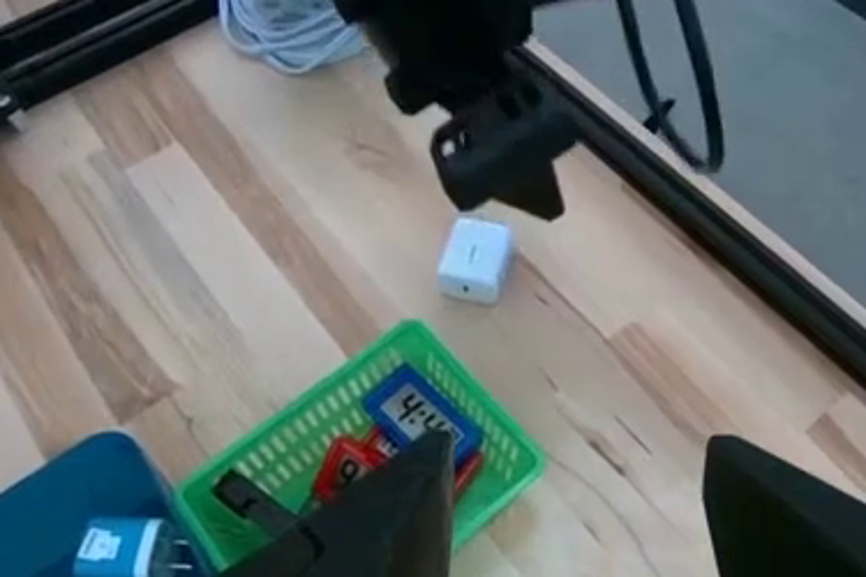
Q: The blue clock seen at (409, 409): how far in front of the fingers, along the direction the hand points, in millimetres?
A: 277 mm
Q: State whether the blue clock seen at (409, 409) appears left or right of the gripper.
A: left
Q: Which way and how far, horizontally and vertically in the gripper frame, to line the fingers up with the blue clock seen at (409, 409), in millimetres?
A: 68 mm to the left, 126 mm down
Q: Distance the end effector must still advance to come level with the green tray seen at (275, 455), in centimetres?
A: 25.6 cm
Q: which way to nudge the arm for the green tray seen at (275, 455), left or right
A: left
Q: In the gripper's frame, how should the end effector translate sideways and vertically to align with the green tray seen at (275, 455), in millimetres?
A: 137 mm to the left, 143 mm down
